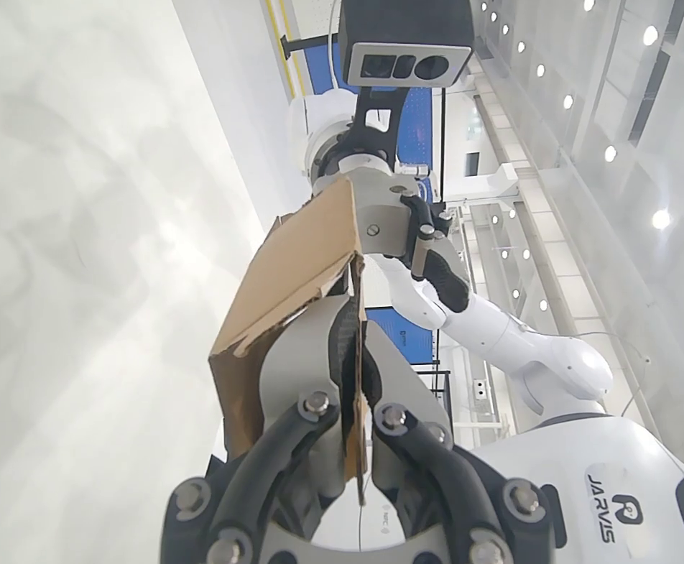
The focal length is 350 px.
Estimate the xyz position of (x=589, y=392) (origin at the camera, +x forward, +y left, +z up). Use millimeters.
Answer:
(498, -393, -172)

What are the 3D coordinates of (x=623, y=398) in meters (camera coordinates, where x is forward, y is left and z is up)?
(3.864, -3.524, -1.424)

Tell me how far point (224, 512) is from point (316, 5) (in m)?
3.138

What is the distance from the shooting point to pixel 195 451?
431 millimetres

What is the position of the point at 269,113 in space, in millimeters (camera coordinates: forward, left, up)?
(2448, 481, 1119)

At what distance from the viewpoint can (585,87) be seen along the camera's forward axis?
4.574 metres

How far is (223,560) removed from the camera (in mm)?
53

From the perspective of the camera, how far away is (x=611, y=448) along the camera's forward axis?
1.245ft

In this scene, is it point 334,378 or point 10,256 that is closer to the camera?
point 334,378

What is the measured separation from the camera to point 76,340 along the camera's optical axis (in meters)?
0.292

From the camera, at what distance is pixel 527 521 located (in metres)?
0.061

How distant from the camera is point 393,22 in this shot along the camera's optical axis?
17.4 cm

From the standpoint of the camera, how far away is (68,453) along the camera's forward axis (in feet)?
0.877

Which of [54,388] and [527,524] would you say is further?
[54,388]

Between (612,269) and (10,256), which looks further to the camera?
(612,269)

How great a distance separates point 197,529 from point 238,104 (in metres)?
2.275

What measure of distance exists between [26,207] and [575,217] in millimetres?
6105

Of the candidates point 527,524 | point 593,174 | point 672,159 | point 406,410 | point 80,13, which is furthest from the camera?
point 593,174

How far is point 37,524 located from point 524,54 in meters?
7.502

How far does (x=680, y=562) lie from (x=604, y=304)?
5.359m

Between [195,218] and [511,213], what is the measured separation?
6.480 metres

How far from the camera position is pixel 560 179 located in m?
5.279

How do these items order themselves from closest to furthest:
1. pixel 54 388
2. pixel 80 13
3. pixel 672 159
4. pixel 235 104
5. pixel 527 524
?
pixel 527 524 → pixel 54 388 → pixel 80 13 → pixel 235 104 → pixel 672 159
